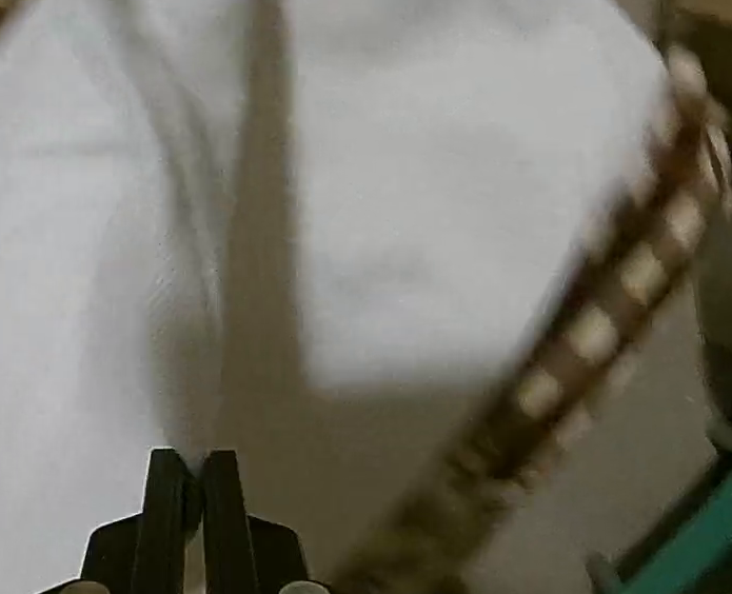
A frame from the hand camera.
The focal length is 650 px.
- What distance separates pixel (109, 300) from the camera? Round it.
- 24 centimetres.
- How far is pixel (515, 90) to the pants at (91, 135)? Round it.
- 17 centimetres.
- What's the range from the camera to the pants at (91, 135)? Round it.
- 23 centimetres.
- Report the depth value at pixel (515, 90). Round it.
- 26 centimetres.
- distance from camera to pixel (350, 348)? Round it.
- 27 centimetres.
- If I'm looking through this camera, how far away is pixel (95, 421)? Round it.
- 25 centimetres.
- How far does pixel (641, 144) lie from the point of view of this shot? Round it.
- 27 centimetres.
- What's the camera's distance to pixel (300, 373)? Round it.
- 27 centimetres.
